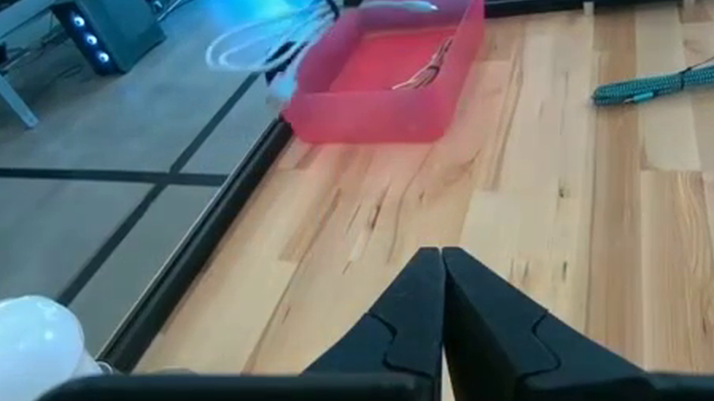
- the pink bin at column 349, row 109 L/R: Left
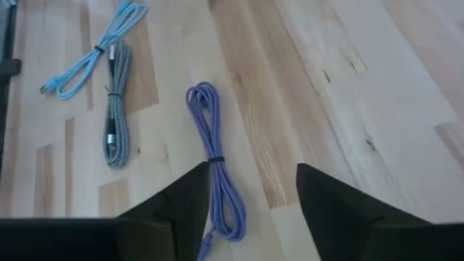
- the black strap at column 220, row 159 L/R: Left
